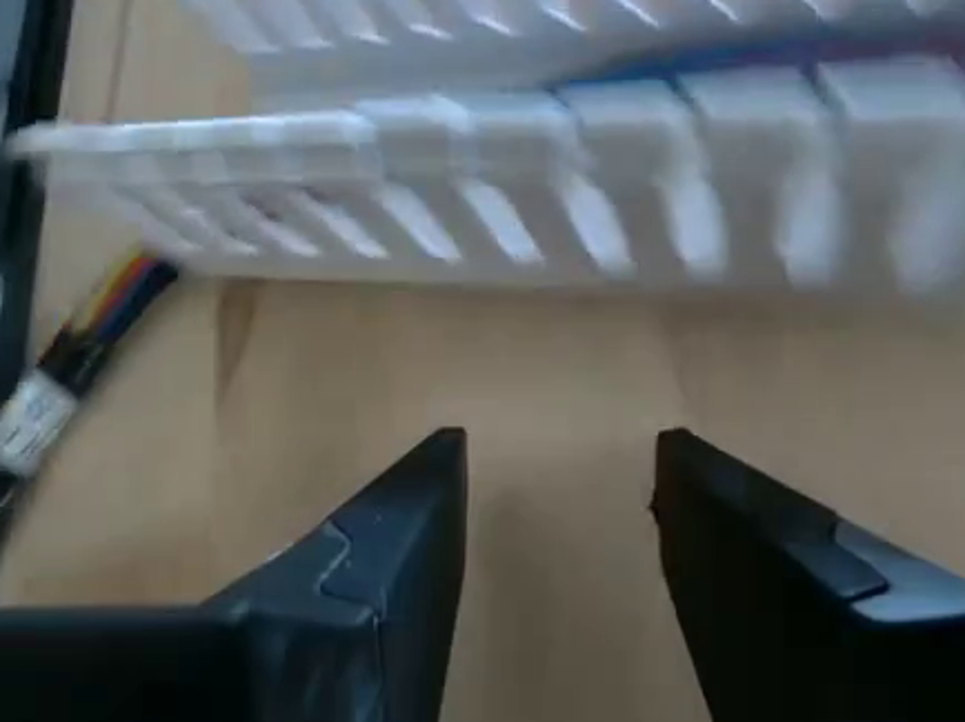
Looking through the camera, the white tag at (41,405) is about 15.6 centimetres away.
The maximum extent of the white tag at (41,405) is roughly 2.0 centimetres.
To grasp the white tag at (41,405), the gripper must open about 1.2 centimetres.
